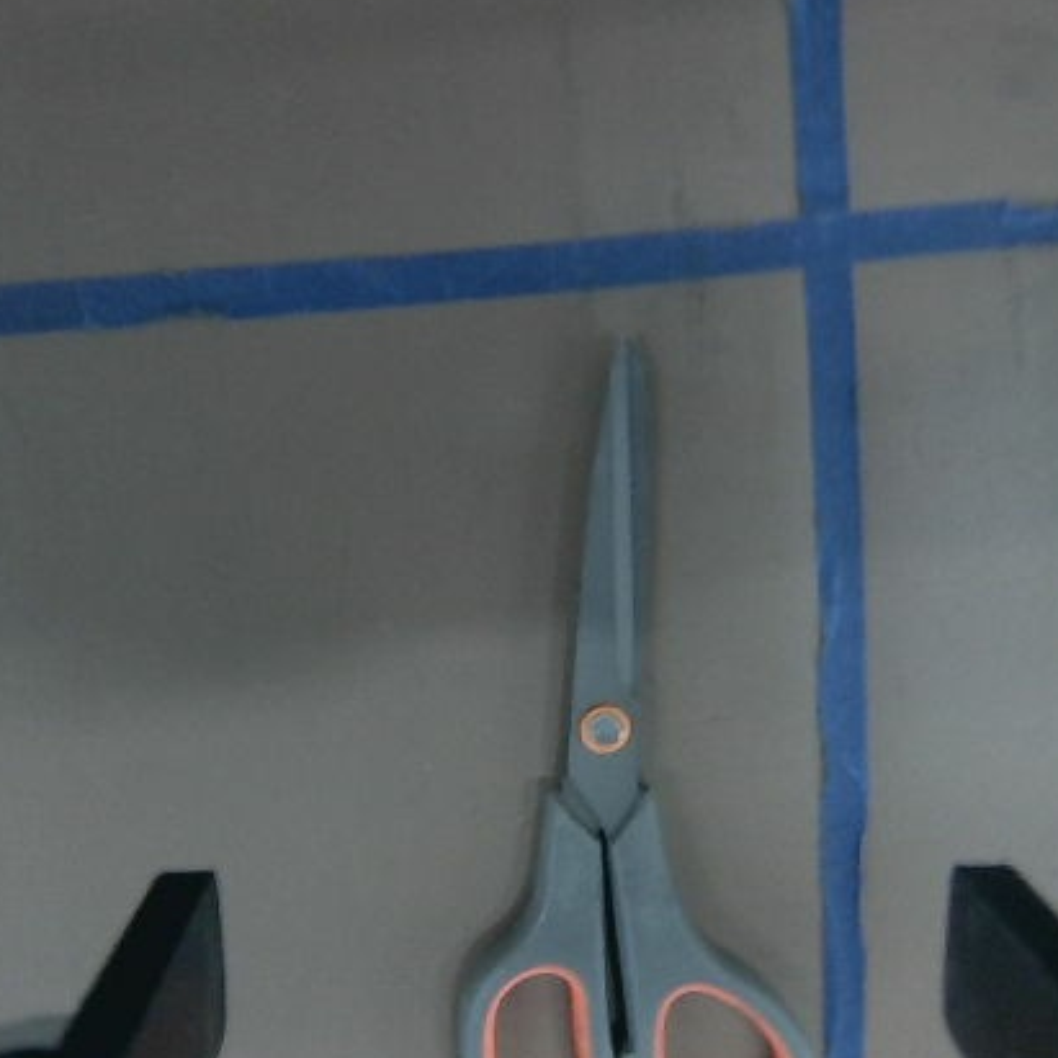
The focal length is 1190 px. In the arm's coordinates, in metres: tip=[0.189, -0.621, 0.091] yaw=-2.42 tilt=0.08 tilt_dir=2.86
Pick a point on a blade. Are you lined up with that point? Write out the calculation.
Blade: pixel (606, 773)
Going straight down, the gripper lands at: (521, 749)
Gap right in the image ≈ 0.018 m
Gap up in the image ≈ -0.002 m
Image right, in the arm's axes = (cos(yaw), sin(yaw)) = (cos(-2.42), sin(-2.42)) = (-0.751, -0.661)
Image up, in the arm's axes = (-sin(yaw), cos(yaw)) = (0.661, -0.751)
Move = gap right * image right + gap up * image up = 0.018 * (-0.751, -0.661) + (-0.002) * (0.661, -0.751) = (-0.015, -0.010) m
Target = tip + move = (0.189, -0.621) + (-0.015, -0.010) = (0.174, -0.631) m
Length of the move = sqrt((-0.015)^2 + (-0.010)^2) = 0.018 m
Lined up (within 0.02 m)? 0.018 < 0.02, so yes
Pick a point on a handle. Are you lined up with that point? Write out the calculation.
Handle: pixel (668, 966)
Going straight down, the gripper lands at: (521, 749)
Gap right in the image ≈ 0.031 m
Gap up in the image ≈ -0.048 m
Image right, in the arm's axes = (cos(yaw), sin(yaw)) = (cos(-2.42), sin(-2.42)) = (-0.751, -0.661)
Image up, in the arm's axes = (-sin(yaw), cos(yaw)) = (0.661, -0.751)
Move = gap right * image right + gap up * image up = 0.031 * (-0.751, -0.661) + (-0.048) * (0.661, -0.751) = (-0.055, 0.016) m
Target = tip + move = (0.189, -0.621) + (-0.055, 0.016) = (0.134, -0.605) m
Length of the move = sqrt((-0.055)^2 + 0.016^2) = 0.057 m
Lined up (within 0.02 m)? 0.057 >= 0.02, so no
